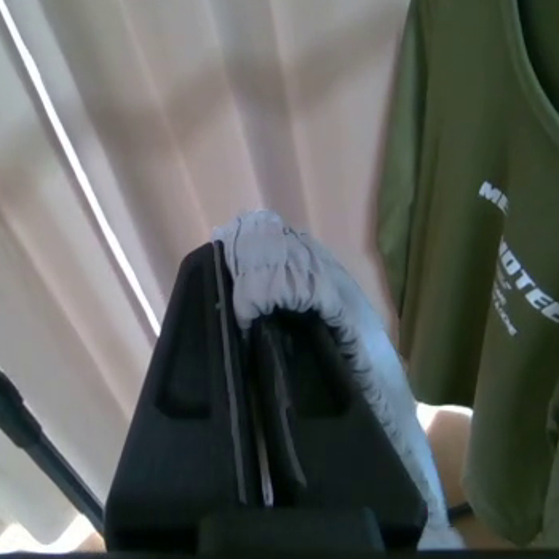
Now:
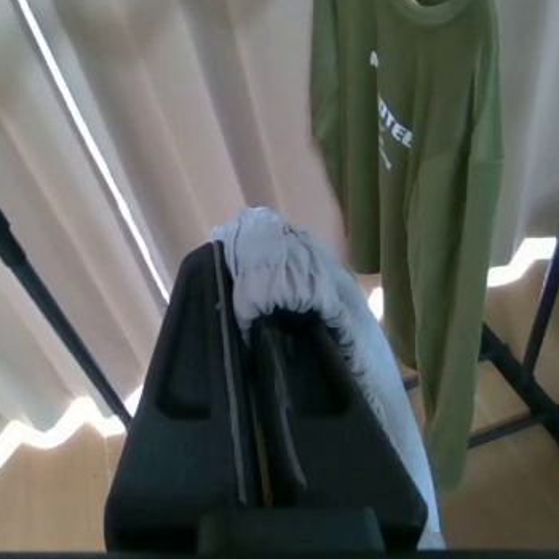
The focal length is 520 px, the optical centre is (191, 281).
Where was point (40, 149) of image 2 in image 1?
[56, 255]
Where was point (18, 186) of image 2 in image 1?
[27, 292]
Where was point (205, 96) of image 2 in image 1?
[256, 197]
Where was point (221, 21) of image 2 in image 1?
[280, 113]
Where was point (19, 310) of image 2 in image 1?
hidden
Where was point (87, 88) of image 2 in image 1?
[115, 189]
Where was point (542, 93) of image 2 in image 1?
out of view
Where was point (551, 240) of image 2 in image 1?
out of view
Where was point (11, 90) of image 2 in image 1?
[24, 192]
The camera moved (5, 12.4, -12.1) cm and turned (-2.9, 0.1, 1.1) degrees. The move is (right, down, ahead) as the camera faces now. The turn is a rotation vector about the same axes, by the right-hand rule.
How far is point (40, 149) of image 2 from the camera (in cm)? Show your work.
In image 1: (56, 255)
Lens distortion: small
With the camera's turn undone = (56, 255) rotated by (2.9, -0.1, -1.1) degrees = (54, 231)
Parallax in y = 231 - 149 = 82 px
Pixels from centre = 231 - 281 = -50 px
Depth = (focal length × move down - pixels from centre × move ahead) / parallax = (520 × 12.4 - (-50) × (-12.1)) / 82 = (6448 - 605) / 82 = 5843 / 82 = 71.3 cm
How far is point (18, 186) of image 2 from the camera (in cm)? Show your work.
In image 1: (27, 292)
Lens distortion: small
With the camera's turn undone = (27, 292) rotated by (2.9, -0.1, -1.1) degrees = (26, 269)
Parallax in y = 269 - 186 = 83 px
Pixels from centre = 269 - 281 = -12 px
Depth = (focal length × move down - pixels from centre × move ahead) / parallax = (520 × 12.4 - (-12) × (-12.1)) / 83 = (6448 - 145.2) / 83 = 6302.8 / 83 = 75.9 cm
